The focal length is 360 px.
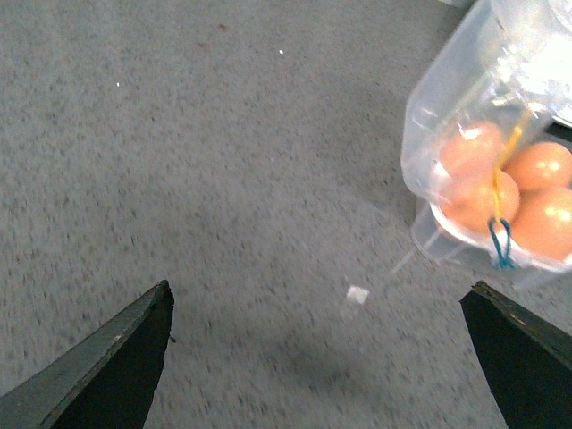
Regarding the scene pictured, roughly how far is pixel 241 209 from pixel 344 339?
103 mm

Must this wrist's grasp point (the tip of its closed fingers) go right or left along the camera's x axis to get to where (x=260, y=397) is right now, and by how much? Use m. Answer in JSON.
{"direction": "left", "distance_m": 0.021}

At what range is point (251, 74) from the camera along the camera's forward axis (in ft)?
1.090

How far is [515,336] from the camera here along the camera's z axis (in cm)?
8.1

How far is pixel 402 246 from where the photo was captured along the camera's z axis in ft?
0.795

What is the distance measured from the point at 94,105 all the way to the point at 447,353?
0.297m

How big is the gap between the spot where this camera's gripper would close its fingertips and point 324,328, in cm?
10.4

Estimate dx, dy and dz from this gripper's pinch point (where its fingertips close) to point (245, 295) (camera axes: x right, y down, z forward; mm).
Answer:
(-32, 21, 99)

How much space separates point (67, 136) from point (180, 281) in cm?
14.1

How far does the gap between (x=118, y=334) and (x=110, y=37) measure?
343 millimetres

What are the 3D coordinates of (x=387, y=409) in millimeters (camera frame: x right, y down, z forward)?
(51, 96, 179)

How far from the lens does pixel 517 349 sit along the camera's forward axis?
0.265 ft

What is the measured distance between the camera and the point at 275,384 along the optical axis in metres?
0.176

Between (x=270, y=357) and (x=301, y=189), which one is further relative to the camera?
(x=301, y=189)

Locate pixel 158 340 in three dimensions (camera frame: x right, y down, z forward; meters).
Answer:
(-0.032, 0.030, 0.090)

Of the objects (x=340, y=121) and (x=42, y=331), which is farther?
(x=340, y=121)

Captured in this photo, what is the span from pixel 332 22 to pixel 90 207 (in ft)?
1.189

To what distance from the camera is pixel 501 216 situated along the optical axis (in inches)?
8.06

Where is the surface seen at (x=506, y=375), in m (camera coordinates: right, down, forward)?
(0.053, 0.037, 0.085)

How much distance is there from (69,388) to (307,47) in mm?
391

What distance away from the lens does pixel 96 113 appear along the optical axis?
26.6 cm

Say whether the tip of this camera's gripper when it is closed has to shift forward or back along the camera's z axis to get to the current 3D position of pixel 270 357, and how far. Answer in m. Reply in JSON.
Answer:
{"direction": "forward", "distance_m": 0.081}

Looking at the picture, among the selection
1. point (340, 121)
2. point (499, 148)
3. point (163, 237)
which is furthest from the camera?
point (340, 121)

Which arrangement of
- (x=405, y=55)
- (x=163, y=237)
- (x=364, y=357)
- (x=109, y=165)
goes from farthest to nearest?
1. (x=405, y=55)
2. (x=109, y=165)
3. (x=163, y=237)
4. (x=364, y=357)

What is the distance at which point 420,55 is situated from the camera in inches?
16.56

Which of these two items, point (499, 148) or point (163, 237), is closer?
point (499, 148)

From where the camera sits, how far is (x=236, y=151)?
26.8 cm
